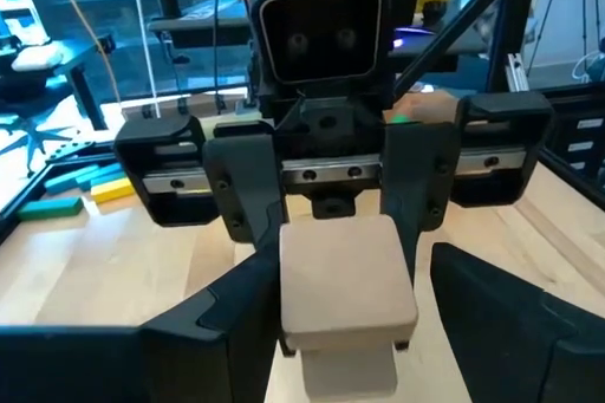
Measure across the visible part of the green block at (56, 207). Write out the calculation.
Real size ≈ 8.3 cm
Endpoints: (17, 212), (83, 204)
Size in pixels = √((83 - 17)² + (212 - 204)²) = 66 px
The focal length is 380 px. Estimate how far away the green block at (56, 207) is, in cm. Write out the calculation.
Distance from the camera = focal length · real size / size in pixels = 380 · 8.3 / 66 = 47.8 cm
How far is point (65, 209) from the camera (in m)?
0.501
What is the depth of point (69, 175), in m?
0.572
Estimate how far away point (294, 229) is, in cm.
9.9
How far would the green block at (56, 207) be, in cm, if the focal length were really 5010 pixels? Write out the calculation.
Distance from the camera = focal length · real size / size in pixels = 5010 · 8.3 / 66 = 630.0 cm
